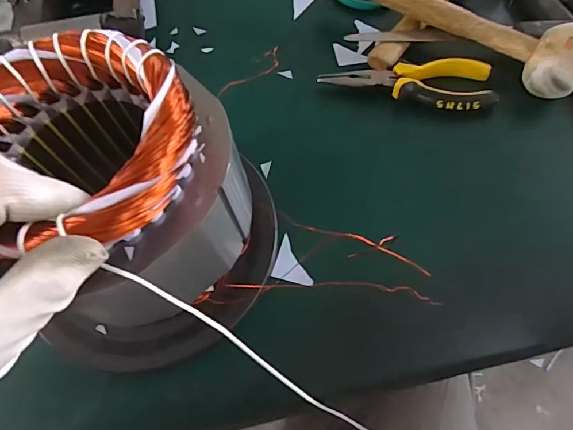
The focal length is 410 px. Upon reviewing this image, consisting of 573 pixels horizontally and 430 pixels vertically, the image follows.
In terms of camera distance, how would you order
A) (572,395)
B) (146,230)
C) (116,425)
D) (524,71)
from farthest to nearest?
1. (572,395)
2. (524,71)
3. (116,425)
4. (146,230)

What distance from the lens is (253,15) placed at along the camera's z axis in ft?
1.492

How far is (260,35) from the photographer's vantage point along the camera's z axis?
43.9 centimetres

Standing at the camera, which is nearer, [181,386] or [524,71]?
[181,386]

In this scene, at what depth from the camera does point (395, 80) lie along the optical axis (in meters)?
0.372

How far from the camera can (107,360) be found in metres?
0.293

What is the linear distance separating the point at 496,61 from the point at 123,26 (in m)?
0.349

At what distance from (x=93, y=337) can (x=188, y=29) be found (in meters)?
0.330

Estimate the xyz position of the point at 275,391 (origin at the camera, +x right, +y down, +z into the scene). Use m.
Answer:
(-0.008, 0.124, 0.292)

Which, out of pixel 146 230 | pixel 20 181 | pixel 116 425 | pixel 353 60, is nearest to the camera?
pixel 20 181

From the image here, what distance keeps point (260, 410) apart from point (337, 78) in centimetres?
28.6

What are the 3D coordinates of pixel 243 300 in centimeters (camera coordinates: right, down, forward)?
(-3.0, 6.1, 29.4)

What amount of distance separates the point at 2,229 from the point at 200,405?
17.8 centimetres

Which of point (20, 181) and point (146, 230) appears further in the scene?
point (146, 230)

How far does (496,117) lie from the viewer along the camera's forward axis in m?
0.371

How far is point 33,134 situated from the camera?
0.244 metres

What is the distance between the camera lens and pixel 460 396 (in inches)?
18.53

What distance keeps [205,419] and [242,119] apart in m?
0.254

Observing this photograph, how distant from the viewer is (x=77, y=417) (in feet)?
0.943

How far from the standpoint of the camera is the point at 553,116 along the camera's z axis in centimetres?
36.6

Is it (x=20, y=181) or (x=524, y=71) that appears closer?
(x=20, y=181)

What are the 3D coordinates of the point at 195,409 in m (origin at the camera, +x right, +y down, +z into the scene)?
(-0.063, 0.135, 0.289)
